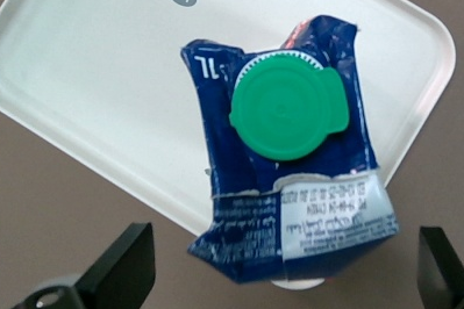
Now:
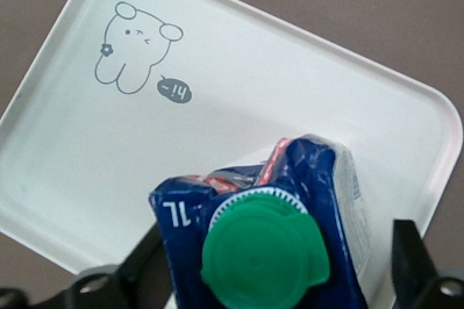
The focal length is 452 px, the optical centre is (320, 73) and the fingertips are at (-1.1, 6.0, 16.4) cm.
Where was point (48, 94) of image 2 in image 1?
out of view
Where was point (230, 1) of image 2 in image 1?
out of view
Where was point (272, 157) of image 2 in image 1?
[294, 31]
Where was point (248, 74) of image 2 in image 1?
out of view
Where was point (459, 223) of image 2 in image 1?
[441, 144]
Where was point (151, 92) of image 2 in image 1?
out of view
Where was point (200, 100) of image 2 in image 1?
[205, 5]
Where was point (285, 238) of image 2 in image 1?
[311, 89]
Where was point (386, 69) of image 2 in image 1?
out of view
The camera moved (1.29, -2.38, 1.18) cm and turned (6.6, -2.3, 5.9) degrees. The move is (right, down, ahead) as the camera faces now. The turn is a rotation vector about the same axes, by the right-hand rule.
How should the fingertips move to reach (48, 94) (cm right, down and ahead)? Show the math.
Same point in image 1: out of view, so can't triangulate
Depth: about 34.2 cm
Right of the camera: about -20.8 cm
Down from the camera: about 1.6 cm
From the fingertips = (right, down, depth) - fingertips = (-20.8, 1.6, 34.2) - (-1.1, 6.0, 16.4) = (-19.7, -4.4, 17.8) cm
Between the fingers? no
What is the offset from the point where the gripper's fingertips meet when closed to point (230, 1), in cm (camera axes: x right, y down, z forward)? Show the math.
Same point in image 1: out of view, so can't triangulate
Depth: about 33.8 cm
Right of the camera = (x - centre x) * depth / focal length = (230 - 320) * 33.8 / 452 = -6.7 cm
Down from the camera = (y - centre y) * depth / focal length = (1 - 73) * 33.8 / 452 = -5.4 cm
From the fingertips = (right, down, depth) - fingertips = (-6.7, -5.4, 33.8) - (-1.1, 6.0, 16.4) = (-5.6, -11.4, 17.4) cm
Between the fingers? no
